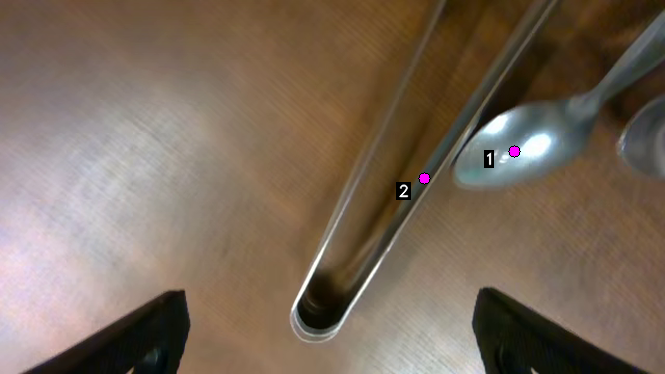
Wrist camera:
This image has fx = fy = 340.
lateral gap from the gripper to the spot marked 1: Right 6 cm
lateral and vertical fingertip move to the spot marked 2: Right 4 cm / up 2 cm
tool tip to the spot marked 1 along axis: 4 cm
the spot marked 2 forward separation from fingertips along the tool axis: 5 cm
